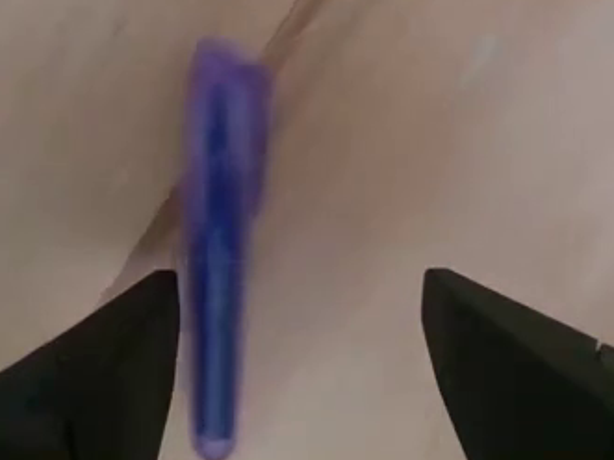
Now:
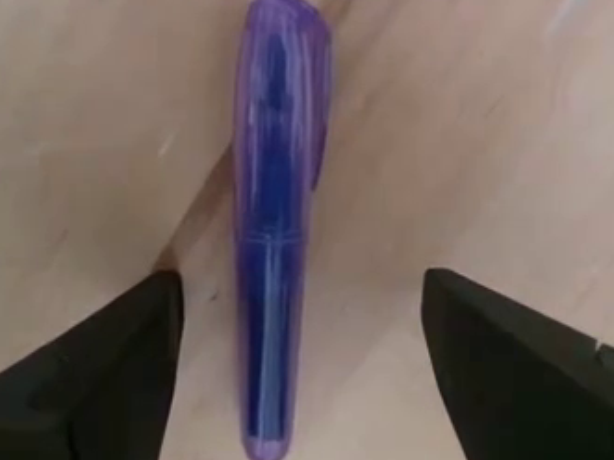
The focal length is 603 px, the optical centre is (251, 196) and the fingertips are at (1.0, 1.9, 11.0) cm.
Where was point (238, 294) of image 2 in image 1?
[190, 307]
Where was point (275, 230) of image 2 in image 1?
[222, 252]
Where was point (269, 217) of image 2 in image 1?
[216, 242]
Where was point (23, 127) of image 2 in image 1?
out of view
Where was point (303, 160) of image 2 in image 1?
[244, 194]
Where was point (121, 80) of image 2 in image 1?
[85, 120]
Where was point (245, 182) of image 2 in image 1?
[193, 212]
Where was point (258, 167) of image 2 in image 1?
[205, 200]
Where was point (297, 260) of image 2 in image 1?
[242, 277]
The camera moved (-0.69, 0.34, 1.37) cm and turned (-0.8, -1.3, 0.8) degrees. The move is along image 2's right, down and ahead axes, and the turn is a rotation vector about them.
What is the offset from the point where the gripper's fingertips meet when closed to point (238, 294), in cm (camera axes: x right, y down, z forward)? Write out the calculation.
Same point in image 1: (190, 307)
Lens distortion: small
Corrected for the turn = (190, 307) rotated by (0.8, 1.3, -0.8) degrees = (205, 299)
Disparity in x = 205 - 238 = -33 px
Pixels from centre = 205 - 251 = -46 px
Depth = (focal length * move right - pixels from centre * move ahead) / disparity = (603 * (-0.69) - (-46) * 1.37) / (-33) = (-416.07 - (-63.02)) / (-33) = -353.05 / (-33) = 10.7 cm
Right of the camera = (x - centre x) * depth / focal length = (238 - 251) * 10.7 / 603 = -0.2 cm
Down from the camera = (y - centre y) * depth / focal length = (294 - 196) * 10.7 / 603 = 1.7 cm
Offset = (right, down, depth) - fingertips = (-0.2, 1.7, 10.7) - (1.0, 1.9, 11.0) = (-1.2, -0.2, -0.3) cm
Between the fingers? yes
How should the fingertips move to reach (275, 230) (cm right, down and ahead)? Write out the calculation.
Same point in image 1: (222, 252)
Lens distortion: small
Corrected for the turn = (222, 252) rotated by (0.8, 1.3, -0.8) degrees = (236, 244)
Disparity in x = 236 - 275 = -39 px
Pixels from centre = 236 - 251 = -15 px
Depth = (focal length * move right - pixels from centre * move ahead) / disparity = (603 * (-0.69) - (-15) * 1.37) / (-39) = (-416.07 - (-20.55)) / (-39) = -395.52 / (-39) = 10.1 cm
Right of the camera = (x - centre x) * depth / focal length = (275 - 251) * 10.1 / 603 = 0.4 cm
Down from the camera = (y - centre y) * depth / focal length = (230 - 196) * 10.1 / 603 = 0.6 cm
Offset = (right, down, depth) - fingertips = (0.4, 0.6, 10.1) - (1.0, 1.9, 11.0) = (-0.6, -1.3, -0.9) cm
Between the fingers? maybe
